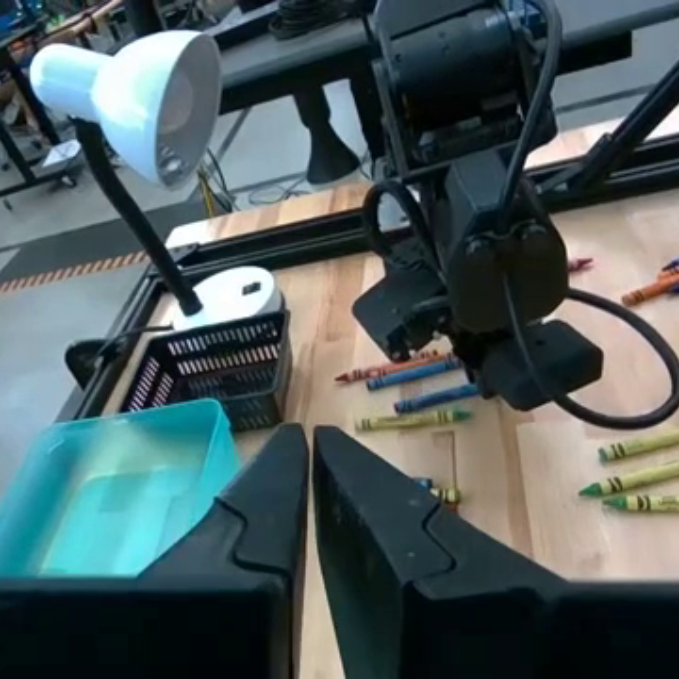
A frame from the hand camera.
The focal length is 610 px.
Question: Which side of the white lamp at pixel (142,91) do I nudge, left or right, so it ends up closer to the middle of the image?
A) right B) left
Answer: B

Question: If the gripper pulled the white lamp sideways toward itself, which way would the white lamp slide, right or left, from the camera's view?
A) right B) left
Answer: A

